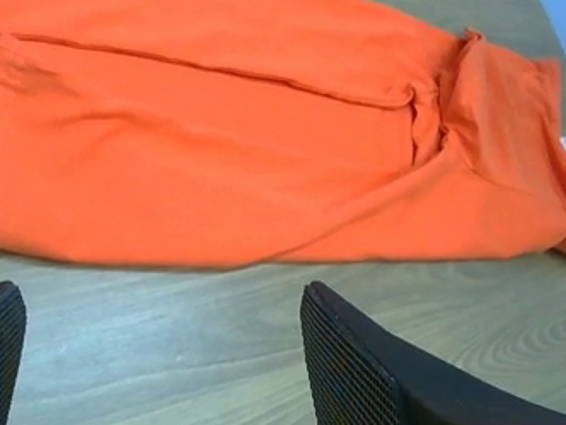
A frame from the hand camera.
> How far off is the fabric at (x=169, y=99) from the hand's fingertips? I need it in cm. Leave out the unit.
26.1
